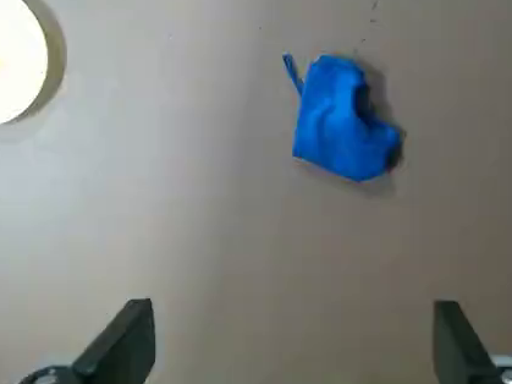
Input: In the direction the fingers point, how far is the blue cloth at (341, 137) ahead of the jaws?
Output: 42.7 centimeters
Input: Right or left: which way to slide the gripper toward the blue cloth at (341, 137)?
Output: right
